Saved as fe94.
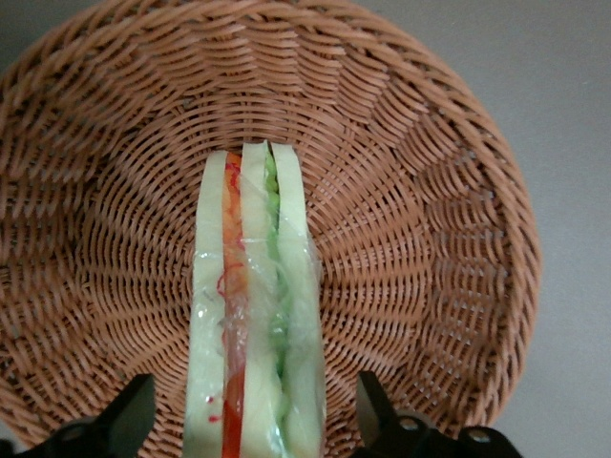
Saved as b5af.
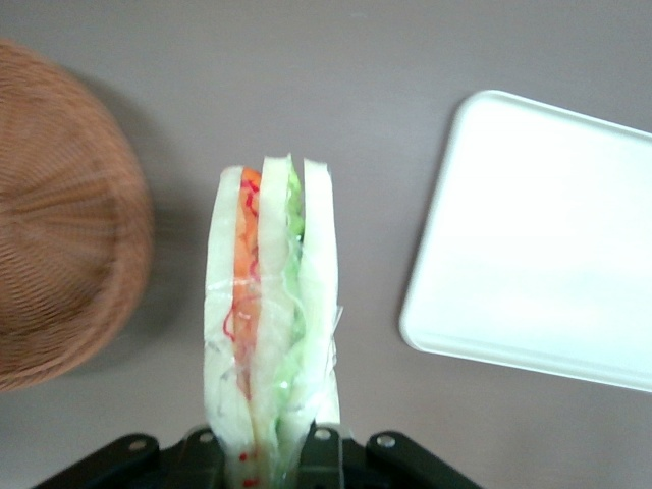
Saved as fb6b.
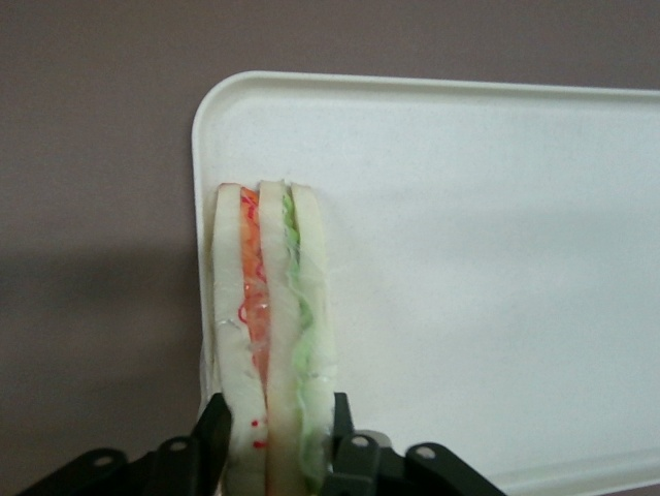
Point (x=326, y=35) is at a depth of 22 centimetres.
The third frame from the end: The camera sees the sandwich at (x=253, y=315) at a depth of 17 centimetres.
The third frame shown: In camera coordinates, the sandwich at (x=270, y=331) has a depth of 15 centimetres.
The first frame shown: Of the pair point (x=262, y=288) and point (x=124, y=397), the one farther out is point (x=262, y=288).
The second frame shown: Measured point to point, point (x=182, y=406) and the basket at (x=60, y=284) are 17 centimetres apart.
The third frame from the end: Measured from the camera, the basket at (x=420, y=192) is 21 centimetres away.
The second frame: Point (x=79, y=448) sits 40 centimetres from the camera.
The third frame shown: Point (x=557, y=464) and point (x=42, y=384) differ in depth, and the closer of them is point (x=42, y=384).
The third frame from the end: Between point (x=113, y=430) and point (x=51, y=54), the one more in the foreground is point (x=113, y=430).
